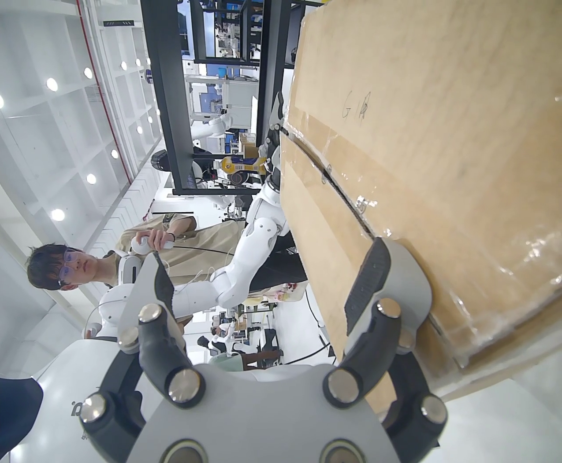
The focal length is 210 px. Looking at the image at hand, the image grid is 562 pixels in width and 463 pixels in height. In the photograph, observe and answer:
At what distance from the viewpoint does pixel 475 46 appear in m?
0.063

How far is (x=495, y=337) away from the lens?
0.061 m

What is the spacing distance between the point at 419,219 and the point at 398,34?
3.52 inches

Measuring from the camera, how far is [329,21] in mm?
165

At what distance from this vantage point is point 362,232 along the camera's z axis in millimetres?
131

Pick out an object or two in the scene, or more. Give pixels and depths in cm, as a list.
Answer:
- cardboard [440, 152]: 7.8 cm

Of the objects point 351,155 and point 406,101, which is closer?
point 406,101

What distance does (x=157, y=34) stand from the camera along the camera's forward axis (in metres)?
0.476

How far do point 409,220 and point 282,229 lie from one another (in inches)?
16.09

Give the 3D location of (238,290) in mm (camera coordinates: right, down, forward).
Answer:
(-104, 146, 524)

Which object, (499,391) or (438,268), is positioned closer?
(438,268)

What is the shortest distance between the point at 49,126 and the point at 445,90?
4.313 m

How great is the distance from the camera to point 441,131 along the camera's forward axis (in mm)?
77

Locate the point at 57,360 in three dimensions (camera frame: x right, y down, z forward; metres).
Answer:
(-0.413, 0.241, 0.359)

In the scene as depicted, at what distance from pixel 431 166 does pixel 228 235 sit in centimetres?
81.1

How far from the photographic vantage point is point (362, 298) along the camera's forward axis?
86mm

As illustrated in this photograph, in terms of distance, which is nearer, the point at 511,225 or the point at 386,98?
the point at 511,225

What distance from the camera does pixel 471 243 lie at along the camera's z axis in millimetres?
68
